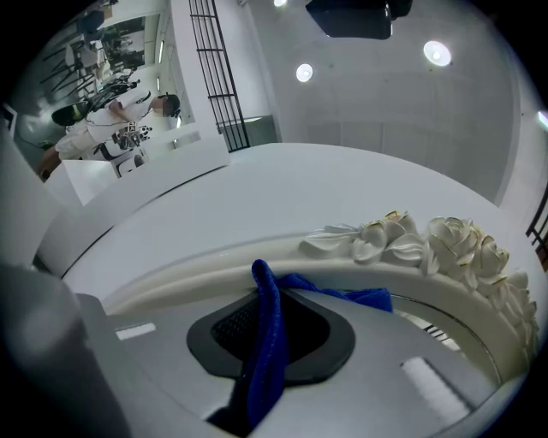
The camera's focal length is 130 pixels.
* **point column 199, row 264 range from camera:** 4.6 in
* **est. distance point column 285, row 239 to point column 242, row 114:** 174.8 in
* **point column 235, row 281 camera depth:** 4.1 in
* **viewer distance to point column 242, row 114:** 121.8 in
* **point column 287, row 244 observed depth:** 4.6 in
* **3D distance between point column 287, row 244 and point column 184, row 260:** 4.5 in
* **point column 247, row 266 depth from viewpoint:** 4.3 in
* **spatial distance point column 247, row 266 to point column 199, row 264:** 2.0 in
